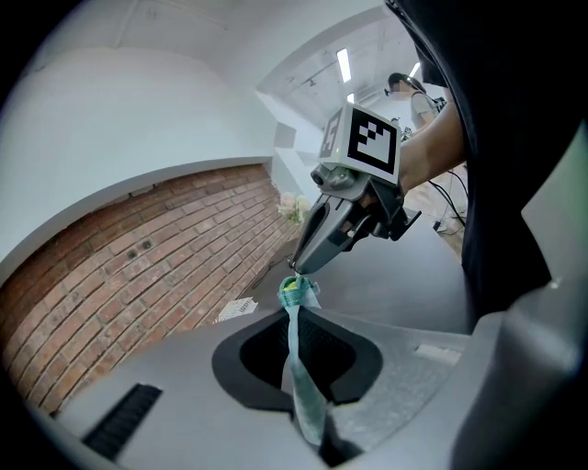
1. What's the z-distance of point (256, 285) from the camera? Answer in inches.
26.1
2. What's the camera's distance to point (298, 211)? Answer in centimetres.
62.7
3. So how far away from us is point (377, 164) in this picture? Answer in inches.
4.1
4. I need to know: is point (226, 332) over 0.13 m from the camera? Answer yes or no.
No.
